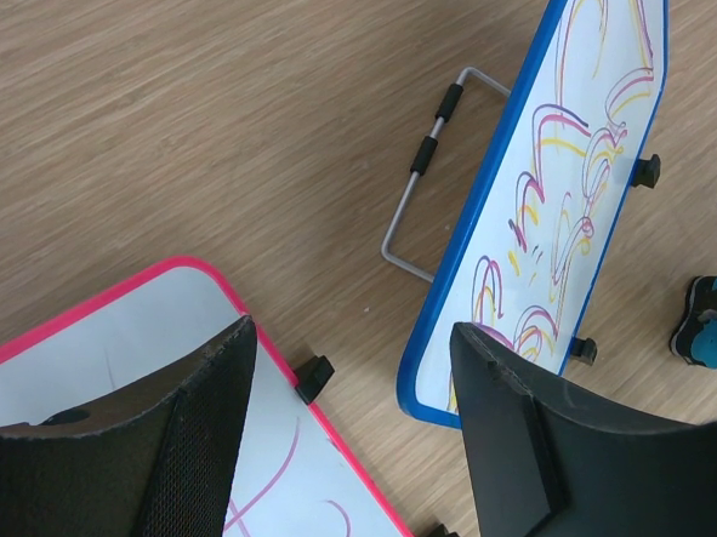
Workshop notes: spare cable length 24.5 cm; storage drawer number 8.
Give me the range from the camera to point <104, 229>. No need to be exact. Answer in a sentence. Seen from the camera, point <104, 229> lies at a depth of 278 millimetres.
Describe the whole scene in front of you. A blue-framed whiteboard covered in colourful curved scribbles is propped up on a wood-grain surface, with a bent metal wire piece beside it. A pink-framed board with a few faint purple lines lies at the lower left, and part of a black and teal object shows at the right edge. Your two dark gripper fingers reach in from the bottom.
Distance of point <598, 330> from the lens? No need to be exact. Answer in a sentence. The image puts point <598, 330> at a depth of 363 millimetres.
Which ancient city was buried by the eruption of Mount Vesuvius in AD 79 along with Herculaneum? Pompeii
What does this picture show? It shows two small whiteboards, one framed in blue and one in pink, on a wooden surface, with your dark gripper fingers in the foreground.
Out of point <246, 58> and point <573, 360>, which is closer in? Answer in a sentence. When point <246, 58> and point <573, 360> are compared by distance to the camera, the closer is point <246, 58>.
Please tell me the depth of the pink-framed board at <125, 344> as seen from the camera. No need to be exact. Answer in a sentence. From the lens, the pink-framed board at <125, 344> is about 218 millimetres away.
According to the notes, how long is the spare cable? 24.5 cm
